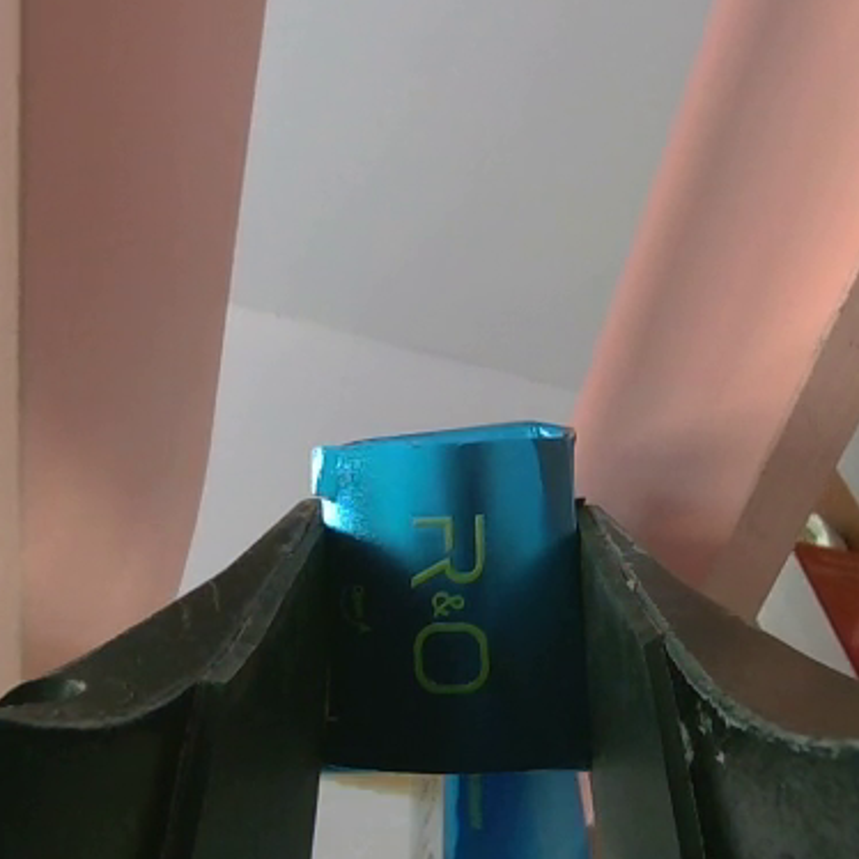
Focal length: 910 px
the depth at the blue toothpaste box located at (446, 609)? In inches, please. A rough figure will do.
5 inches
